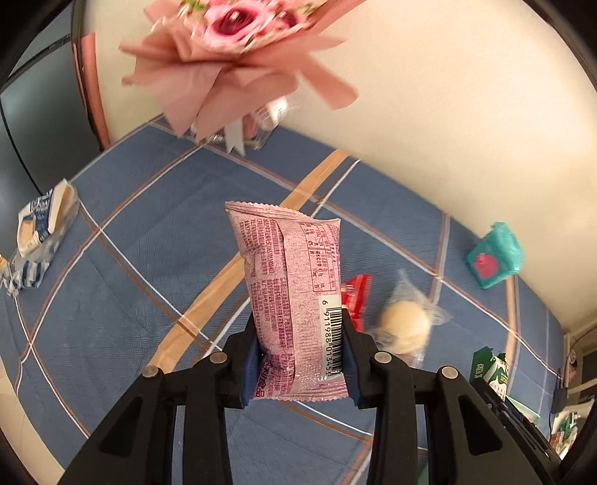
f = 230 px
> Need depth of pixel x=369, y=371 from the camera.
Around 7.2cm.
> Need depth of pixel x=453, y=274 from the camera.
Around 30.6cm.
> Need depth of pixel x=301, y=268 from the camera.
Around 9.5cm.
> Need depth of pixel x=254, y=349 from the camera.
Around 8.7cm.
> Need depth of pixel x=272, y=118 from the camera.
Around 26.9cm.
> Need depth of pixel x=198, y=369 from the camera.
Around 6.8cm.
